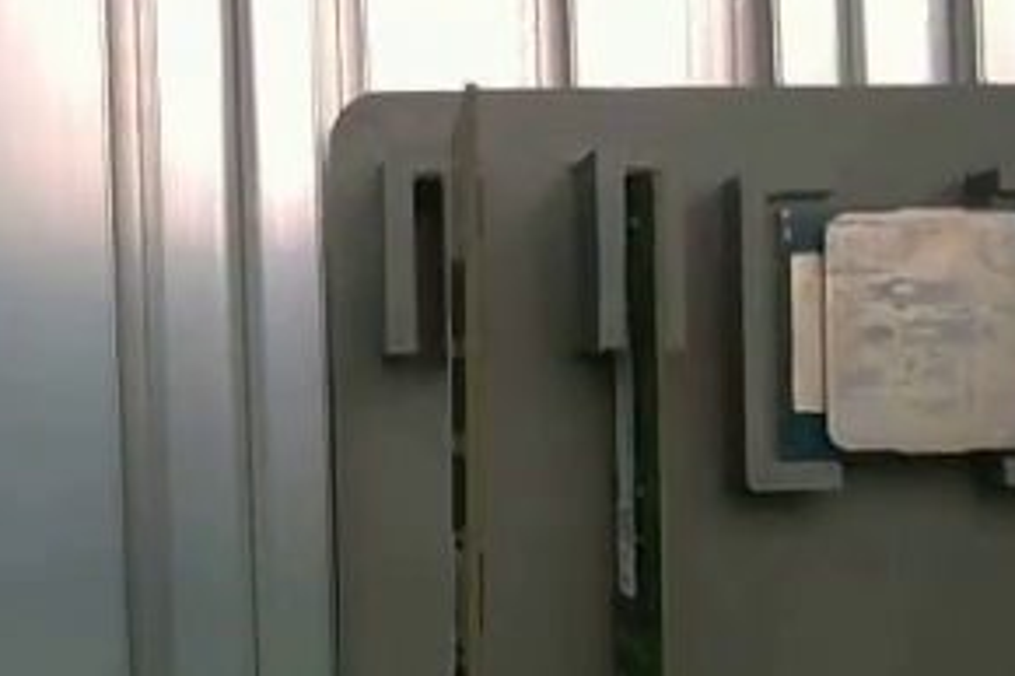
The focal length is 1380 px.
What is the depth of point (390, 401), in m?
0.258
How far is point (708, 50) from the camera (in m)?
0.264
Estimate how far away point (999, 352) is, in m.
0.244
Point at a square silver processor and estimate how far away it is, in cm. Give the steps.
Location: (936, 295)
Edge pixels: (941, 211), (941, 453)
Span in the image = 453 - 211 = 242 px
Physical span ~ 4.3 cm
Distance from the camera = focal length * physical span / span in the image = 1380 * 4.3 / 242 = 24.5 cm
